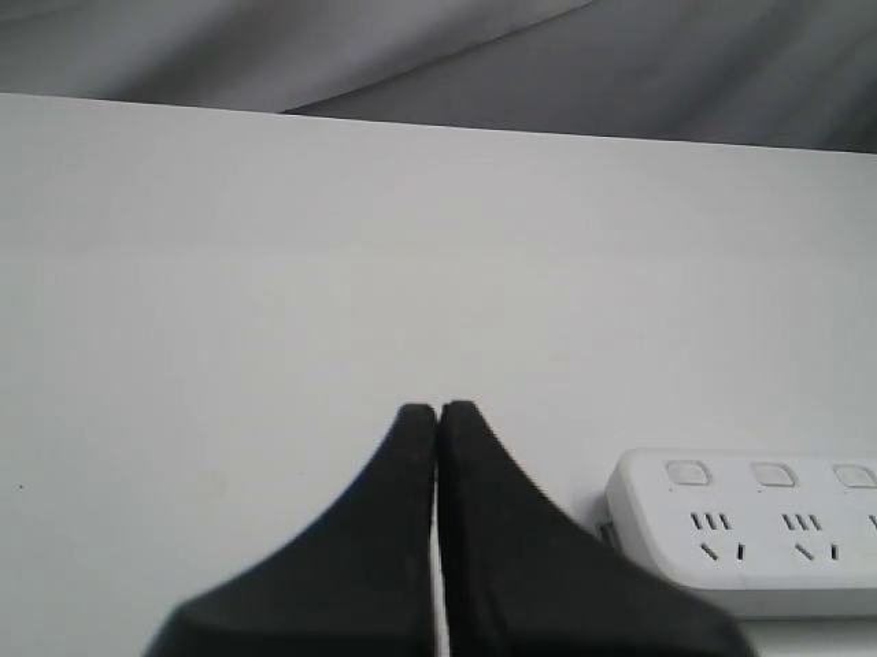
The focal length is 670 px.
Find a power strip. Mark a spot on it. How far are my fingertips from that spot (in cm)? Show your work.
Where the fingertips would meet: pixel (445, 477), depth ≈ 12.0 cm
Power strip: pixel (746, 526), depth ≈ 28.0 cm
Forward = object depth - fingertip depth = 28.0 - 12.0 = 16.0 cm
Right of the fingertips ≈ 12.6 cm
Down from the fingertips ≈ 6.2 cm
Straight-line distance = √(forward² + right² + down²) = √(16.0² + 12.6² + 6.2²) = 21.3 cm
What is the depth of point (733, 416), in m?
0.37
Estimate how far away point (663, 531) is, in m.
0.27
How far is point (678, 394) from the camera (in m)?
0.38
